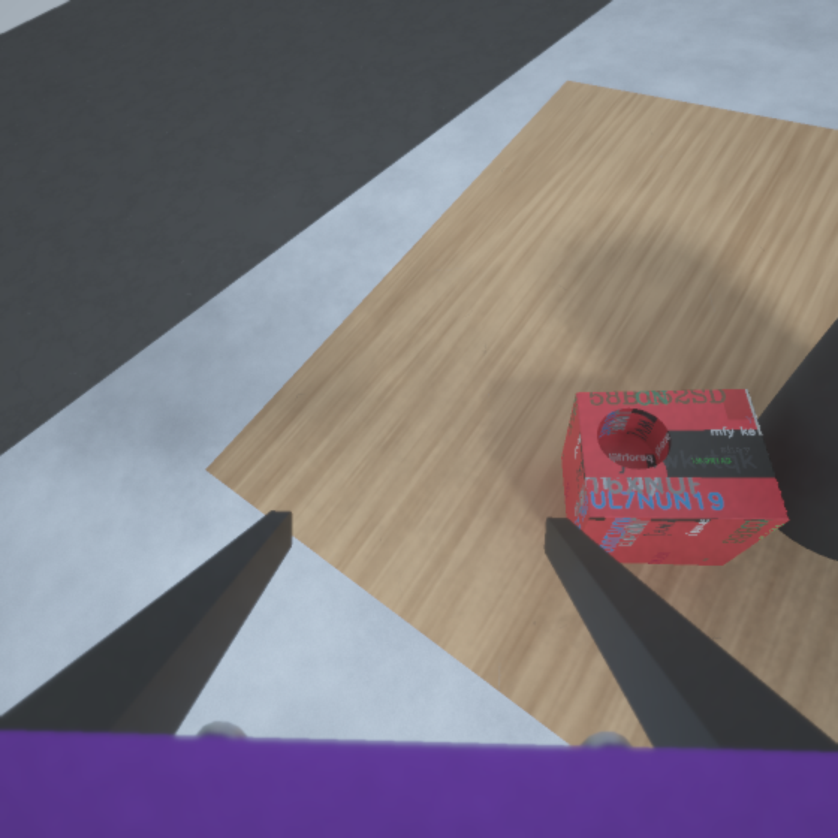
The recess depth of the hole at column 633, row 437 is 2.3 centimeters.
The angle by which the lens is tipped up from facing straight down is 32 deg.
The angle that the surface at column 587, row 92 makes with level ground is 0 deg.
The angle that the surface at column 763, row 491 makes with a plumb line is 90 deg.
